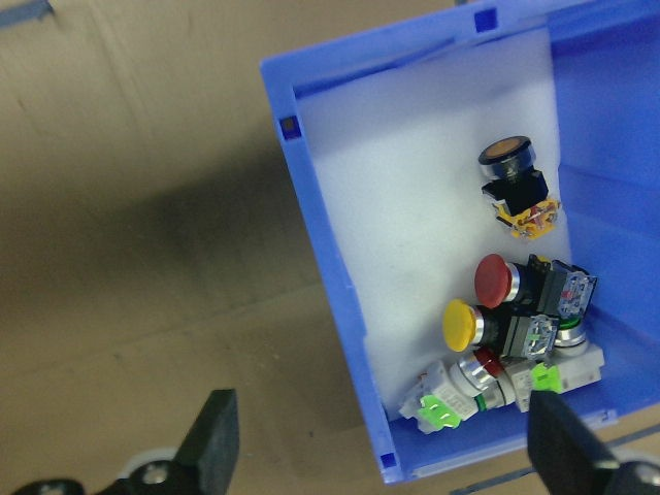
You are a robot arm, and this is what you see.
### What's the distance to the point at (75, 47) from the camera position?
roughly 32.3 cm

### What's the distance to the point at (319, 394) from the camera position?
roughly 40.8 cm

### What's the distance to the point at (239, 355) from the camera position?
roughly 39.3 cm

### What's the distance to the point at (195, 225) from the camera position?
roughly 36.2 cm

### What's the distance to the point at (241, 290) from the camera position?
roughly 37.9 cm

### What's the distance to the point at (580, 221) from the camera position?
roughly 36.4 cm

